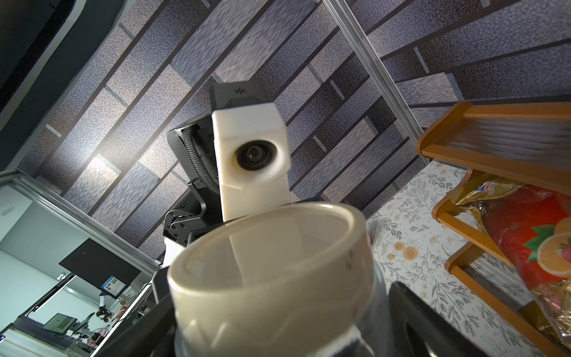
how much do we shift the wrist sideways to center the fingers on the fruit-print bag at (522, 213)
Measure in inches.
Right 12.2 inches

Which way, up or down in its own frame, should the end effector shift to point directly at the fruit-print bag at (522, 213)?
Down

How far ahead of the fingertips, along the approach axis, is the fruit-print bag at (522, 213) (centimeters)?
16.0 centimeters

